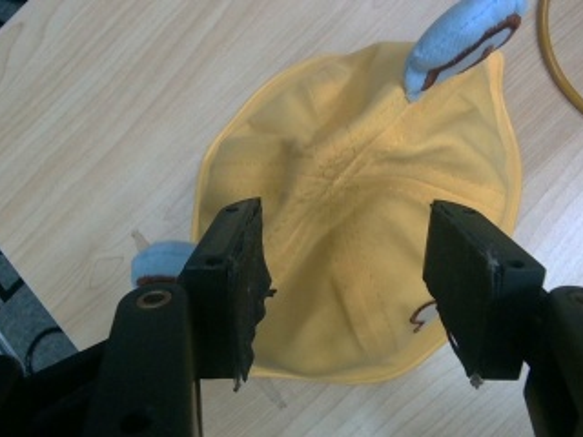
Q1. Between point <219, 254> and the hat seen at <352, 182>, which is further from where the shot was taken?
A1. The hat seen at <352, 182>.

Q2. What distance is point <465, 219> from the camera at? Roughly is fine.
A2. 9 cm.

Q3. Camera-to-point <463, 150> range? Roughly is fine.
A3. 13 cm.

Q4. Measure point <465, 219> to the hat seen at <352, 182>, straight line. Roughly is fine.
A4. 4 cm.

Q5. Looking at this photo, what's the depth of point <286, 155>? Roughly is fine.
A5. 15 cm.

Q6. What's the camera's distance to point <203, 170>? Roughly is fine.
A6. 26 cm.

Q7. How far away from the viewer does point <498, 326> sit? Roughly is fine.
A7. 7 cm.

